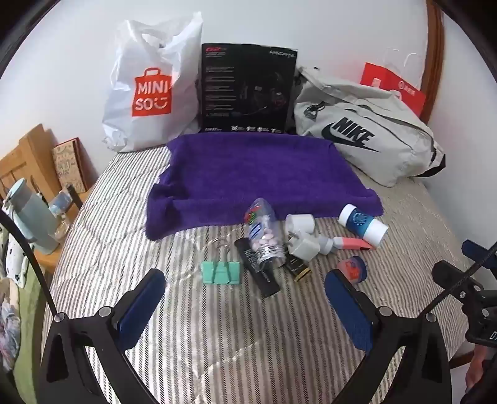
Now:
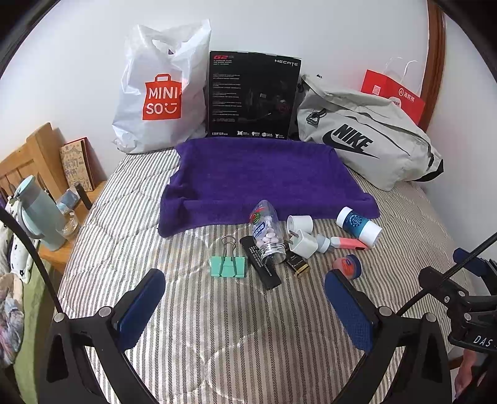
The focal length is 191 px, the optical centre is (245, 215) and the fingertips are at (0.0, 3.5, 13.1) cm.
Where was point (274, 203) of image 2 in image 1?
[271, 201]
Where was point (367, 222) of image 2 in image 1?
[372, 220]
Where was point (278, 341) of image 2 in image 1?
[277, 353]
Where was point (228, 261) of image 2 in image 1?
[221, 266]
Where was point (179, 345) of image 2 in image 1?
[169, 359]
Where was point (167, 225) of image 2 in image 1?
[155, 227]
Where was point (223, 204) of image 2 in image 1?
[215, 204]
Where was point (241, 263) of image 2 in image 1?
[236, 268]
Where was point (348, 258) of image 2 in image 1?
[353, 260]
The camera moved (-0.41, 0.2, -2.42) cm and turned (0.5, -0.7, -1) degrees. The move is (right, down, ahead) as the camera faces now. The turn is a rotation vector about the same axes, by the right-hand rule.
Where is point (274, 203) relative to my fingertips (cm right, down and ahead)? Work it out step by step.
Same point in image 1: (271, 201)
Lens distortion: small
Corrected for the turn = (271, 201) rotated by (-0.5, 0.7, 1) degrees = (274, 203)
Shift in x = 274 - 274 = 0 px, too small to triangulate
Depth by eye ≈ 27.3 cm
Right of the camera = (x - centre x) * depth / focal length = (274 - 245) * 27.3 / 191 = 4.1 cm
Down from the camera = (y - centre y) * depth / focal length = (203 - 215) * 27.3 / 191 = -1.7 cm
From the fingertips = (right, down, depth) - fingertips = (4.1, -1.7, 27.3) - (0.0, 3.5, 13.1) = (4.1, -5.2, 14.2) cm
Is that point where the fingertips would close? no
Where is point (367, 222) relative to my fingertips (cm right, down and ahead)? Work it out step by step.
Same point in image 1: (372, 220)
Lens distortion: too large to triangulate
Depth by eye ≈ 25.0 cm
Right of the camera ≈ 18.7 cm
Down from the camera ≈ 1.0 cm
From the fingertips = (right, down, depth) - fingertips = (18.7, 1.0, 25.0) - (0.0, 3.5, 13.1) = (18.7, -2.5, 11.9) cm
Is that point where the fingertips would close? no
